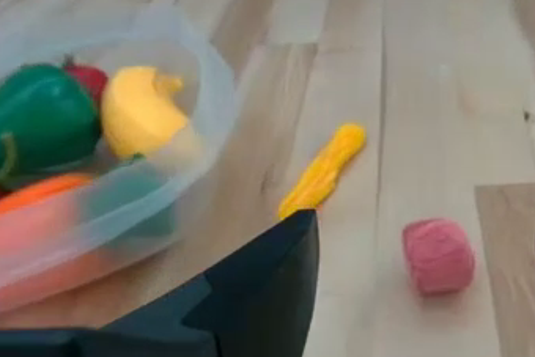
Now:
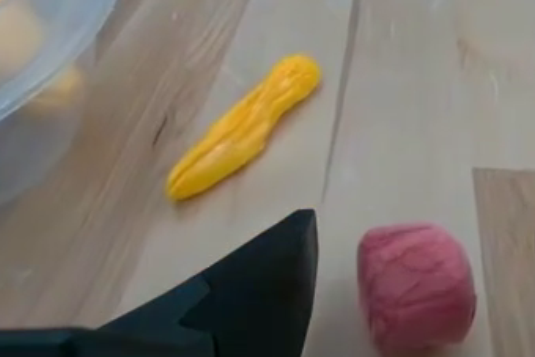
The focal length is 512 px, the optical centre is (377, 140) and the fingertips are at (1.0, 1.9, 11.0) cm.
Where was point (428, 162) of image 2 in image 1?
[444, 184]
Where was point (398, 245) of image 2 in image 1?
[424, 229]
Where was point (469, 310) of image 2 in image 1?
[471, 265]
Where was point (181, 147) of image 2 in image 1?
[280, 193]
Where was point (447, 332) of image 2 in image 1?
[457, 277]
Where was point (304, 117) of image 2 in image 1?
[358, 164]
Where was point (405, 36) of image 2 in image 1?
[421, 101]
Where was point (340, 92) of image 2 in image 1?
[380, 144]
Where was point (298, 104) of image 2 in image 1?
[353, 156]
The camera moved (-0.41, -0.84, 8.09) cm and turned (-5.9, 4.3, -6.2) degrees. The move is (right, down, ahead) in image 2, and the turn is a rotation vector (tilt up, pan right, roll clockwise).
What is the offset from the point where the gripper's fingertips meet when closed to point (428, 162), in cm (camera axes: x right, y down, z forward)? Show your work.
Same point in image 1: (444, 184)
Lens distortion: small
Without the rotation = (444, 184) rotated by (5.9, -4.3, 6.2) degrees = (403, 136)
Shift in y = 136 - 162 = -26 px
Pixels from centre = 136 - 140 = -4 px
Depth = (focal length * move down - pixels from centre * move ahead) / shift = (512 * (-0.84) - (-4) * 8.09) / (-26) = (-430.08 - (-32.36)) / (-26) = -397.72 / (-26) = 15.3 cm
Right of the camera = (x - centre x) * depth / focal length = (428 - 377) * 15.3 / 512 = 1.5 cm
Down from the camera = (y - centre y) * depth / focal length = (162 - 140) * 15.3 / 512 = 0.7 cm
Offset = (right, down, depth) - fingertips = (1.5, 0.7, 15.3) - (1.0, 1.9, 11.0) = (0.5, -1.2, 4.3) cm
Between the fingers? no
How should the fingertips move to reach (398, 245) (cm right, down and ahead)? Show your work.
Same point in image 1: (424, 229)
Lens distortion: small
Without the rotation = (424, 229) rotated by (5.9, -4.3, 6.2) degrees = (378, 178)
Shift in y = 178 - 245 = -67 px
Pixels from centre = 178 - 140 = 38 px
Depth = (focal length * move down - pixels from centre * move ahead) / shift = (512 * (-0.84) - 38 * 8.09) / (-67) = (-430.08 - 307.42) / (-67) = -737.5 / (-67) = 11.0 cm
Right of the camera = (x - centre x) * depth / focal length = (398 - 377) * 11.0 / 512 = 0.5 cm
Down from the camera = (y - centre y) * depth / focal length = (245 - 140) * 11.0 / 512 = 2.3 cm
Offset = (right, down, depth) - fingertips = (0.5, 2.3, 11.0) - (1.0, 1.9, 11.0) = (-0.5, 0.4, 0.0) cm
Between the fingers? yes
